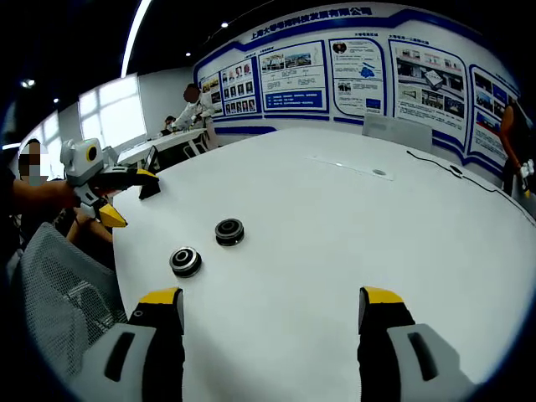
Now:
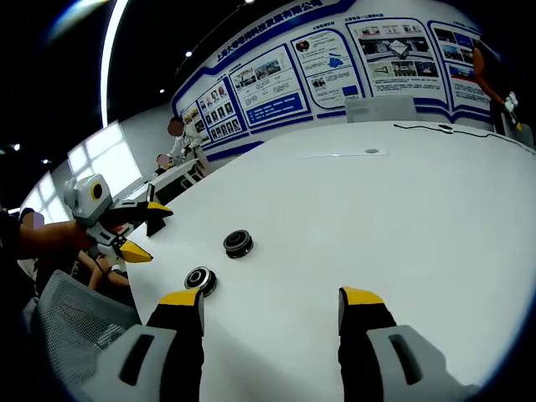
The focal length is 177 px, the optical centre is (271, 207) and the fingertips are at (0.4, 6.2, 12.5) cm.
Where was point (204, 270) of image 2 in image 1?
[191, 252]
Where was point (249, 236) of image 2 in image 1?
[242, 227]
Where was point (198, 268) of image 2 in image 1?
[186, 248]
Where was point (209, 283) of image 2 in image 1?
[194, 265]
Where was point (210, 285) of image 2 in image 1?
[195, 267]
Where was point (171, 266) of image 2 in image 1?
[158, 237]
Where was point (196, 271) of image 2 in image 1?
[183, 251]
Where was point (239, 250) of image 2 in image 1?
[230, 239]
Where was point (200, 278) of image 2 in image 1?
[187, 258]
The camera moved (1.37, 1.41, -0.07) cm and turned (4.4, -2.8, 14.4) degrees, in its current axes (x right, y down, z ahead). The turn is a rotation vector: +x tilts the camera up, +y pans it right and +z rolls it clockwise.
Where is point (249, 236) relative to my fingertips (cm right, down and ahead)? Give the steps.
Match in image 1: (242, 227)
Lens distortion: small
Without the rotation = (242, 227) rotated by (-4.4, 2.8, -14.4) degrees = (258, 246)
Parallax in y = 246 - 236 = 10 px
Pixels from centre = 246 - 207 = 39 px
Depth = (focal length * move down - pixels from centre * move ahead) / parallax = (177 * 1.41 - 39 * (-0.07)) / 10 = (249.57 - (-2.73)) / 10 = 252.3 / 10 = 25.2 cm
Right of the camera = (x - centre x) * depth / focal length = (249 - 271) * 25.2 / 177 = -3.1 cm
Down from the camera = (y - centre y) * depth / focal length = (236 - 207) * 25.2 / 177 = 4.1 cm
From the fingertips = (right, down, depth) - fingertips = (-3.1, 4.1, 25.2) - (0.4, 6.2, 12.5) = (-3.5, -2.1, 12.7) cm
If I closed now, would that point be between the fingertips? no
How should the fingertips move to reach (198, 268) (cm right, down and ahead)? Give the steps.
Match in image 1: (186, 248)
Lens distortion: too large to triangulate
Estimated depth: about 21.5 cm
Right of the camera: about -9.8 cm
Down from the camera: about 8.3 cm
From the fingertips = (right, down, depth) - fingertips = (-9.8, 8.3, 21.5) - (0.4, 6.2, 12.5) = (-10.2, 2.1, 9.0) cm
If I closed now, would that point be between the fingertips? no
